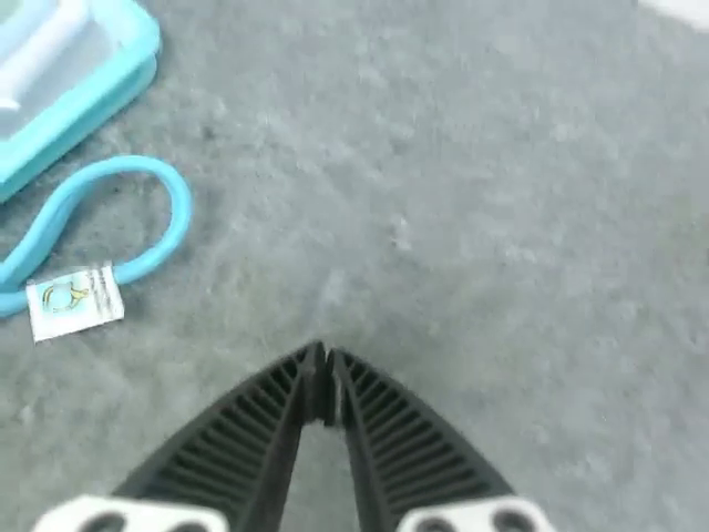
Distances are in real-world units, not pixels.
1. Please determine how far apart pixel (694, 389) and pixel (370, 169) are. A rough figure will do.
The distance of pixel (694, 389) from pixel (370, 169) is about 8 in.
2. Please determine how far apart pixel (51, 261) and pixel (257, 54) are. A rough figure will do.
The distance of pixel (51, 261) from pixel (257, 54) is about 6 in.
3. Please determine how far apart pixel (514, 266) and pixel (661, 348) are. A rough figure will do.
The distance of pixel (514, 266) from pixel (661, 348) is about 4 in.
4. How far into the scene is pixel (257, 54), counting from the camera? A rough figure will do.
Along the camera's viewing axis, pixel (257, 54) is 10 in out.
